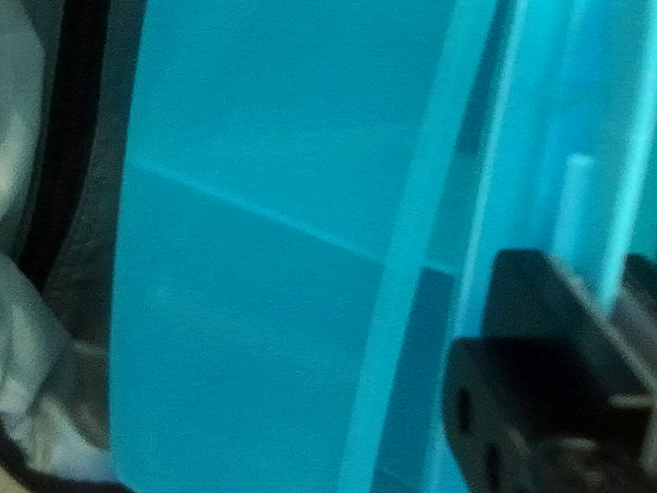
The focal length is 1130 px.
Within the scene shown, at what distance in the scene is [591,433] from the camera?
13.6cm

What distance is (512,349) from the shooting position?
16.5 cm

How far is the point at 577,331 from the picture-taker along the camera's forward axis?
15.1cm

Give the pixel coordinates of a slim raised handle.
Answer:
(635, 40)

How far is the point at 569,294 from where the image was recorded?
16.1 centimetres

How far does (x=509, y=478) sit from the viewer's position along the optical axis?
0.143 metres
